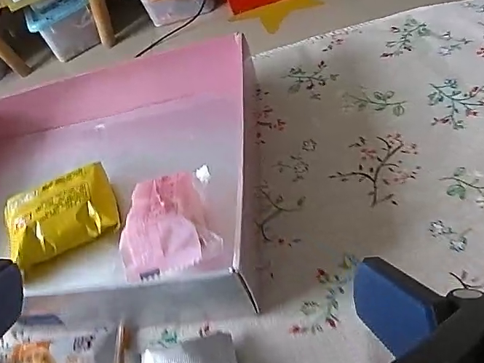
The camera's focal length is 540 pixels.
Query: I need the length of the yellow bag near (x=68, y=209). Reply in plain English.
Result: About 75 mm, I think.
